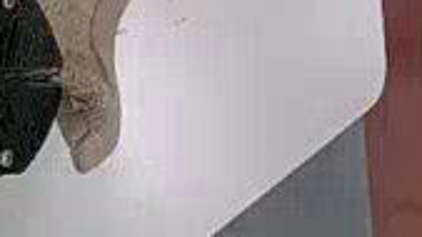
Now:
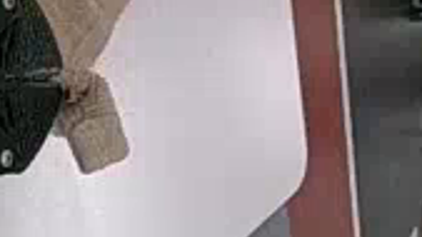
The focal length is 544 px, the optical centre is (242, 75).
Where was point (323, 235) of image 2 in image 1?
[399, 157]
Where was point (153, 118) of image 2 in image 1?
[226, 29]
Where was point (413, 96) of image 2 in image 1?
out of view
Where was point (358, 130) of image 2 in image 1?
out of view
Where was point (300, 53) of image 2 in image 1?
out of view
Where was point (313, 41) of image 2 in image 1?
out of view
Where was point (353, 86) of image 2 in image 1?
out of view
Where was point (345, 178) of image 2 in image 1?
out of view
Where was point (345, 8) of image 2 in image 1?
out of view
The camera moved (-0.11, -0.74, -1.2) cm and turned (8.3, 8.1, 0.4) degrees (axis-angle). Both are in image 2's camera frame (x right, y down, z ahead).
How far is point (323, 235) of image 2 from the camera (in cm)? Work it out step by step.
In image 1: (399, 157)
Lens distortion: small
Without the rotation = (399, 157) rotated by (-8.3, -8.1, -0.4) degrees = (323, 235)
Disparity in x = 323 − 323 = 0 px, too small to triangulate
Depth by eye ≈ 276.3 cm
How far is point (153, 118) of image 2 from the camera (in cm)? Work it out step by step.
In image 1: (226, 29)
Lens distortion: small
Without the rotation = (226, 29) rotated by (-8.3, -8.1, -0.4) degrees = (148, 108)
Disparity in y = 108 − 118 = -10 px
Pixels from centre = 108 − 75 = 33 px
Depth = (focal length × move down − pixels from centre × move ahead) ÷ disparity = (544 × (-0.74) − 33 × (-1.2)) ÷ (-10) = (-402.56 − (-39.6)) ÷ (-10) = -362.96 ÷ (-10) = 36.3 cm
